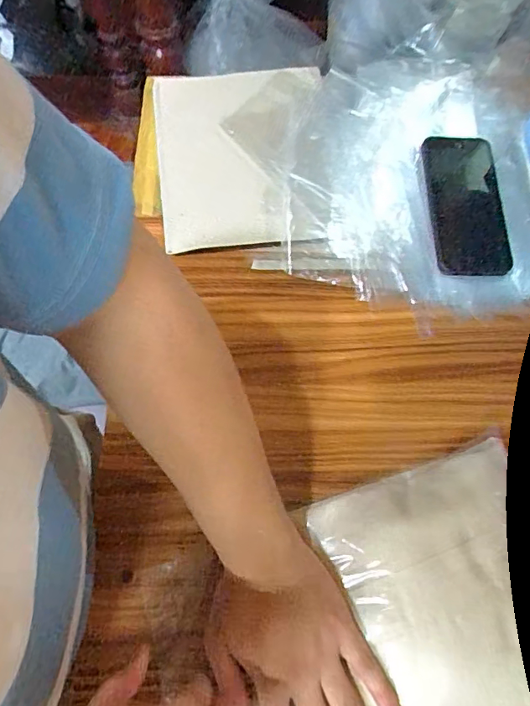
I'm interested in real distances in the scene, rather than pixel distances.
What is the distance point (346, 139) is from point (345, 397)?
296 millimetres

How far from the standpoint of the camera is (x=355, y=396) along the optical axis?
483 mm

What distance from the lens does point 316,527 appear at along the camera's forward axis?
419 mm

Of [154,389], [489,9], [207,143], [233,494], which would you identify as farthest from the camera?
[489,9]

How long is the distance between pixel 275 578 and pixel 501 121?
0.540 meters

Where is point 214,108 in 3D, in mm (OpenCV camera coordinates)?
(-62, -300, 611)

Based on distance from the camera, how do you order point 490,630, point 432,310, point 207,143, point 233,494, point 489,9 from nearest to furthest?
point 233,494 < point 490,630 < point 432,310 < point 207,143 < point 489,9

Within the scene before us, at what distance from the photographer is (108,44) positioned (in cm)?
169.0

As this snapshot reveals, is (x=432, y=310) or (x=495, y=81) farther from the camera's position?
(x=495, y=81)

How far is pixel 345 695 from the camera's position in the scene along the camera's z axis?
362 millimetres

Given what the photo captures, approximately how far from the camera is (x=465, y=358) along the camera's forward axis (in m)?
0.496

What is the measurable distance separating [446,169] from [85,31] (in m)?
1.715

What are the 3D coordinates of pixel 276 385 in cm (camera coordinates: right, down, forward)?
(1.1, 3.2, 48.8)

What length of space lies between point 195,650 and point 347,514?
6.35 inches

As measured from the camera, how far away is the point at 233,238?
1.770 ft

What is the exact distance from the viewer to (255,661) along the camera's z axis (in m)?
0.365

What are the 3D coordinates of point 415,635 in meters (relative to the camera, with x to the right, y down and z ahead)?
(0.114, 0.214, 0.377)

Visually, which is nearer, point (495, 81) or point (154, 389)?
point (154, 389)

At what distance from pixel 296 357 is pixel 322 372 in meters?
0.030

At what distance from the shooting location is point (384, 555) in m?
0.398

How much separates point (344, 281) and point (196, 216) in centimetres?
17.7

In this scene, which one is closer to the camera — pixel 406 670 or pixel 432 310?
pixel 406 670

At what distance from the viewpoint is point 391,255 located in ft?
1.732
